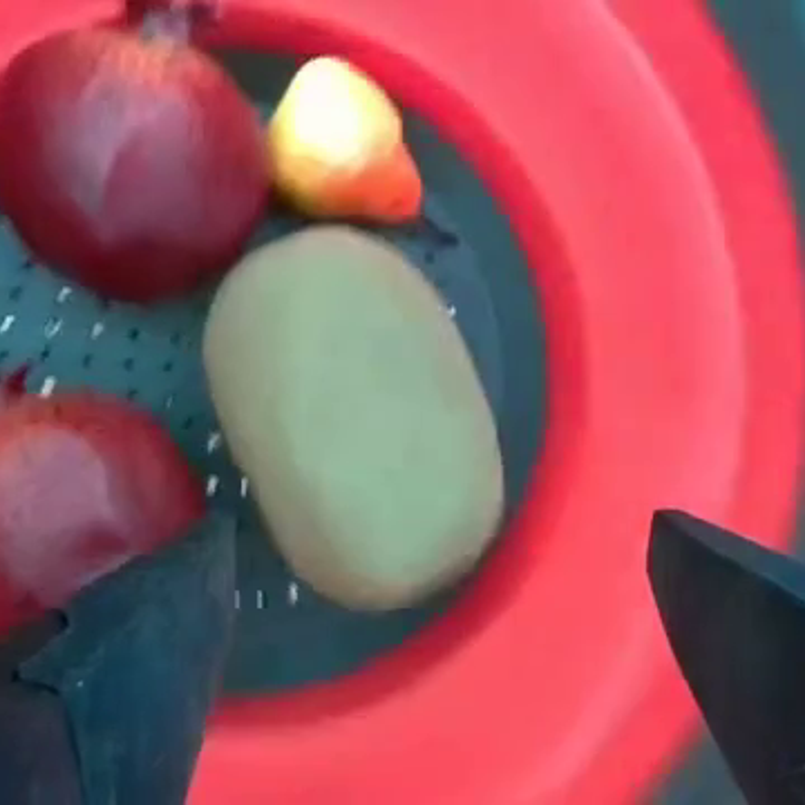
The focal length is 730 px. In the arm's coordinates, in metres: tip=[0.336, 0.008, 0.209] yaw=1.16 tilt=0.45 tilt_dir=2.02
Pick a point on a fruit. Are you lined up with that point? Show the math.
Fruit: at (345, 383)
Going straight down, the gripper lands at: (407, 521)
Error right in the picture ~ -0.010 m
Error up in the picture ~ 0.024 m
Picture right, in the arm's axes = (cos(yaw), sin(yaw)) = (cos(1.16), sin(1.16)) = (0.399, 0.917)
Picture up, in the arm's axes = (-sin(yaw), cos(yaw)) = (-0.917, 0.399)
Move = error right * picture right + error up * picture up = -0.010 * (0.399, 0.917) + 0.024 * (-0.917, 0.399) = (-0.026, 0.000) m
New position = tip + move = (0.336, 0.008) + (-0.026, 0.000) = (0.310, 0.008) m
Length of the move = sqrt((-0.026)**2 + 0.000**2) = 0.026 m
Lined up (within 0.02 m)? 0.026 >= 0.02, so no
